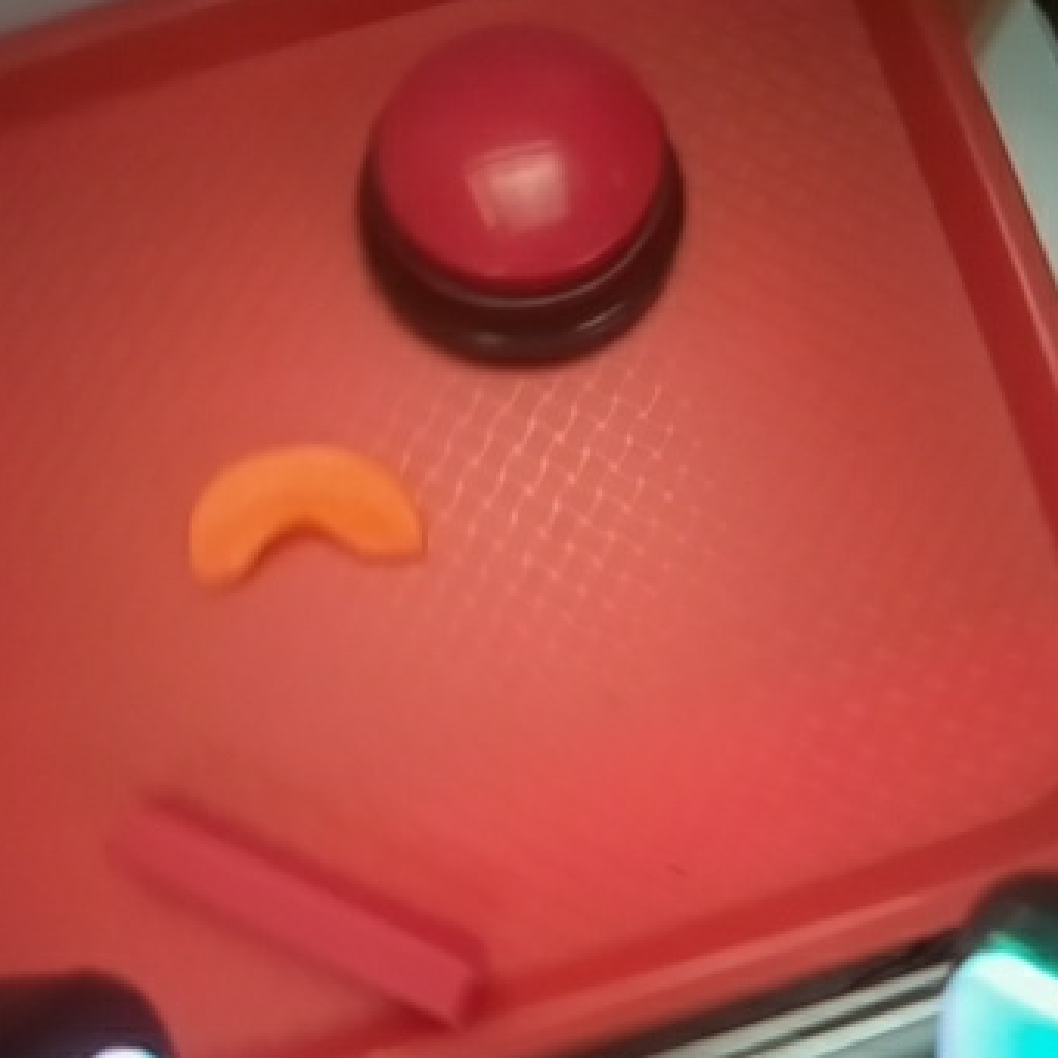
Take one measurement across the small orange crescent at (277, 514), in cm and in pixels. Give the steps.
Real span ≈ 5.8 cm
Edge pixels: (191, 527), (406, 495)
Span in the image = √((406 - 191)² + (527 - 495)²) = 217 px
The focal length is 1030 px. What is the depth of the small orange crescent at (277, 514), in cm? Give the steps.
Distance = focal length × real span / span in the image = 1030 × 5.8 / 217 = 27.5 cm
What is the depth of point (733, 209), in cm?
28.9
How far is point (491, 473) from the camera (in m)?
0.280
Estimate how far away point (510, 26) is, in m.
0.264
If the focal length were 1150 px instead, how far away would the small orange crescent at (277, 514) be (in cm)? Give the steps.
Distance = focal length × real span / span in the image = 1150 × 5.8 / 217 = 30.7 cm
